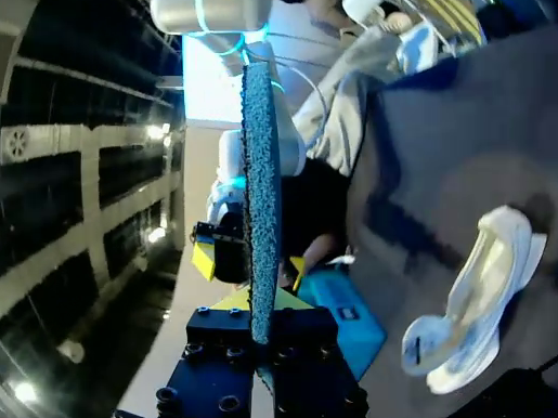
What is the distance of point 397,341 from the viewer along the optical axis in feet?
1.329

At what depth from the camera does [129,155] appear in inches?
172.30

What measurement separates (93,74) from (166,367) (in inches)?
184.89

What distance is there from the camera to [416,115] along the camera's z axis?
44.2 cm

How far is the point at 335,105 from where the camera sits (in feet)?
2.462

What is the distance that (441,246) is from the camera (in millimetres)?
348

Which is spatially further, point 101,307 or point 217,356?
point 101,307

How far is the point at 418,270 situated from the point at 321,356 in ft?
1.447

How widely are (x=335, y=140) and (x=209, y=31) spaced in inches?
24.37

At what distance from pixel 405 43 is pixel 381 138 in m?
0.834

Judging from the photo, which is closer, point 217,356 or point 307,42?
point 217,356

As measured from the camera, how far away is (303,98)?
1.950 metres

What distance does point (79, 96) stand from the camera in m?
2.481

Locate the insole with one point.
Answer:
(261, 181)

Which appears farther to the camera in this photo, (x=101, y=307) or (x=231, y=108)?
(x=101, y=307)

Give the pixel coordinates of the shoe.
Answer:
(478, 295)

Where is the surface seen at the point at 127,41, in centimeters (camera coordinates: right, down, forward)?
(-322.8, -359.0, 311.8)

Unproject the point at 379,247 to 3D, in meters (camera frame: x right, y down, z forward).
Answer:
(0.272, 0.106, 0.573)

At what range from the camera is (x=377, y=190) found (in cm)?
62.5
